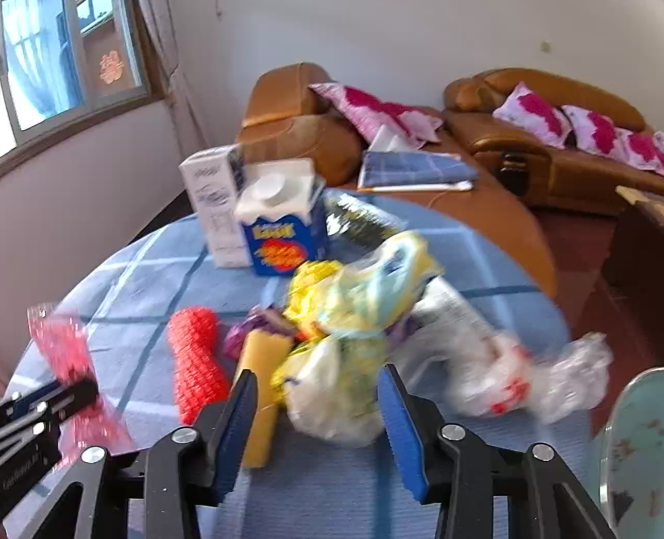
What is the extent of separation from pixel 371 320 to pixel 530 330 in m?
0.146

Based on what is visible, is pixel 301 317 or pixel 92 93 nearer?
pixel 301 317

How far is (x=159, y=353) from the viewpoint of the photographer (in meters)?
0.252

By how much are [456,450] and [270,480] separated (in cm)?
14.0

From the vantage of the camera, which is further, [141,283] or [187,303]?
[141,283]

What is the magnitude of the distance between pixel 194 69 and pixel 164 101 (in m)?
0.423

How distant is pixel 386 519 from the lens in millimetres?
131

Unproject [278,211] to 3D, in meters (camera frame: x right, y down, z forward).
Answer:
(-0.047, -0.053, 0.282)

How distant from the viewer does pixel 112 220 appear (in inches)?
58.97

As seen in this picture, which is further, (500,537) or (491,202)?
(491,202)

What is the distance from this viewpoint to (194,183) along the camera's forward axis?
290mm

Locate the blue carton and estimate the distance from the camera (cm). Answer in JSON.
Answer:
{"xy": [285, 236], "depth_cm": 29.7}

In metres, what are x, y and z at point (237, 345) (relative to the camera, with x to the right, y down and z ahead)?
(-0.067, 0.054, 0.216)

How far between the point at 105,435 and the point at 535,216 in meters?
1.996

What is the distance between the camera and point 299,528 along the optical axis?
13.2 cm

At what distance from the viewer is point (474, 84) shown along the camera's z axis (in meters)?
1.802

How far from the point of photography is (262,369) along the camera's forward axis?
0.185 m

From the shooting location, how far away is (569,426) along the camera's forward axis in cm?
14.6
